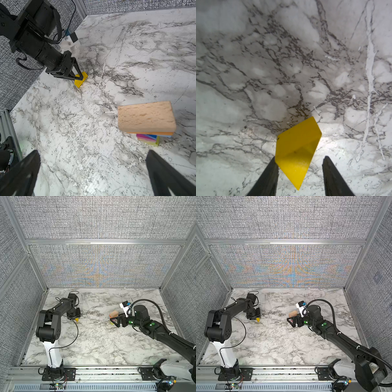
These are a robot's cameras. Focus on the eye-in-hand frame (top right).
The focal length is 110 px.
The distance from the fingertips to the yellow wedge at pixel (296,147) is 2 centimeters.
